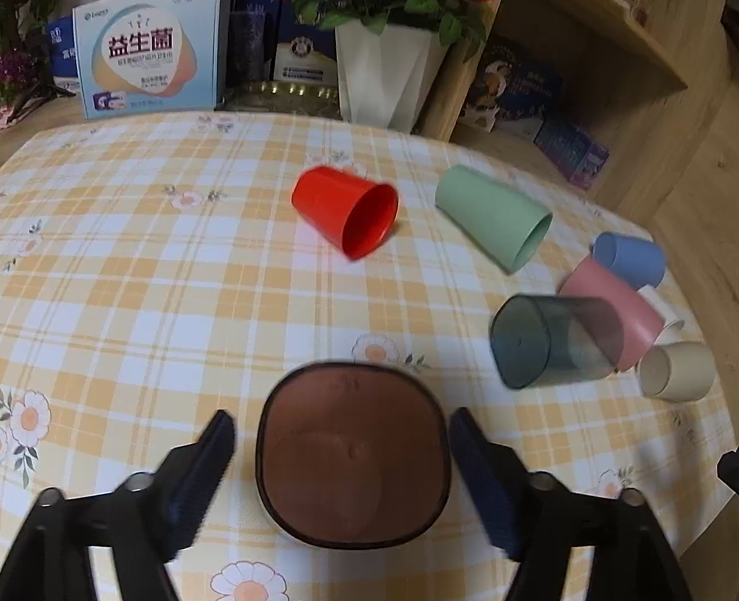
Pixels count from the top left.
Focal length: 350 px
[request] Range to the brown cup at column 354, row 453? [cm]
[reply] Around 9.6 cm.
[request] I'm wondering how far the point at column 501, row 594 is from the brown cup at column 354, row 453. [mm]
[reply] Around 163 mm.
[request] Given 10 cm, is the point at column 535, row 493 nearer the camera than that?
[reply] Yes.
